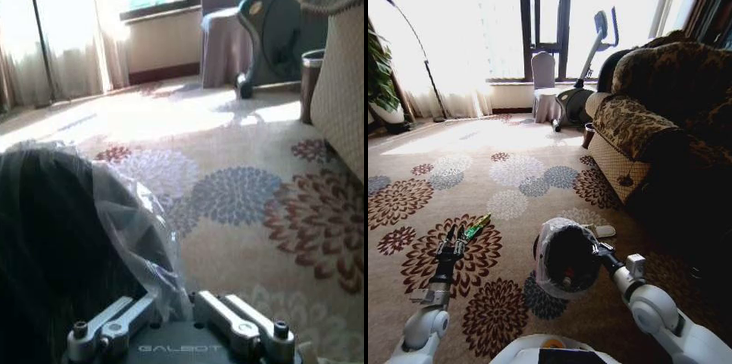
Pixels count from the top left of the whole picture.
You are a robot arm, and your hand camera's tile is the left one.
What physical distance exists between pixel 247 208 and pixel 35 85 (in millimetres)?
2822

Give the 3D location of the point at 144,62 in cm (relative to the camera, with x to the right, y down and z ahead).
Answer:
(-39.0, -92.7, 309.8)

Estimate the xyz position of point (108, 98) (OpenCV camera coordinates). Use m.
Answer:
(-0.694, -0.595, 2.801)

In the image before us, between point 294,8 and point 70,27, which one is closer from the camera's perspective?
point 294,8

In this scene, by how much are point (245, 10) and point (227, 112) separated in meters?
0.60

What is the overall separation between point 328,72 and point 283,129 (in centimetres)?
38.1

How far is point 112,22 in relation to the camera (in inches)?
116.69

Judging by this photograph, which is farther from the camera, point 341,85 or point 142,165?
point 142,165

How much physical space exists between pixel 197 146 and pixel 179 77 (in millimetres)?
1579

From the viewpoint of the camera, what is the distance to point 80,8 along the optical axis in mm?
2869

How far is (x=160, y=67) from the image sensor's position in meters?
3.10

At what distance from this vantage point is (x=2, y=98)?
293.1 centimetres

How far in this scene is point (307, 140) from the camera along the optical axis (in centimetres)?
148.3

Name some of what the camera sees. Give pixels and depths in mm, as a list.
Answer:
- translucent liner (134, 213): 178 mm

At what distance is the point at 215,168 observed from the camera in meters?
1.38

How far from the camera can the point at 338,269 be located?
831mm

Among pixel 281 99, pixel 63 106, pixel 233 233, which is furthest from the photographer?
pixel 63 106

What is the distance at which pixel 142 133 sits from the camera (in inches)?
74.12
